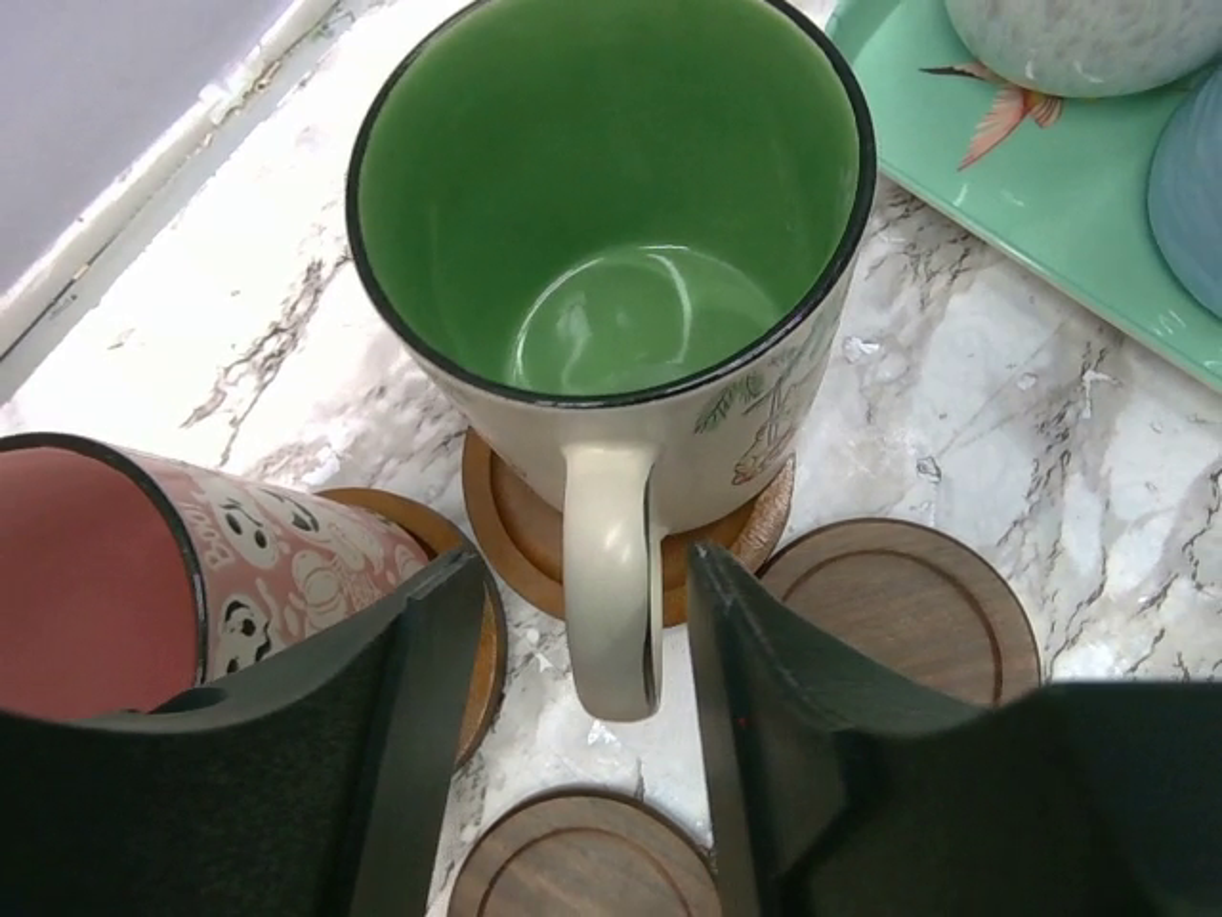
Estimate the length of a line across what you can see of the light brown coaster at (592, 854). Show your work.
Actual size ≈ 7.3 cm
Edges: (470, 854), (701, 854)
Size in pixels = 701 - 470 = 231 px
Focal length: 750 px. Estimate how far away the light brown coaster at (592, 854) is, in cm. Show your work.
Distance = focal length · actual size / size in pixels = 750 · 7.3 / 231 = 23.7 cm
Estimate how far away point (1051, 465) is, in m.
0.231
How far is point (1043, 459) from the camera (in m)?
0.231
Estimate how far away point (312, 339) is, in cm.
28.4
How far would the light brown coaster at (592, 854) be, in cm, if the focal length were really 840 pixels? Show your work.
Distance = focal length · actual size / size in pixels = 840 · 7.3 / 231 = 26.5 cm
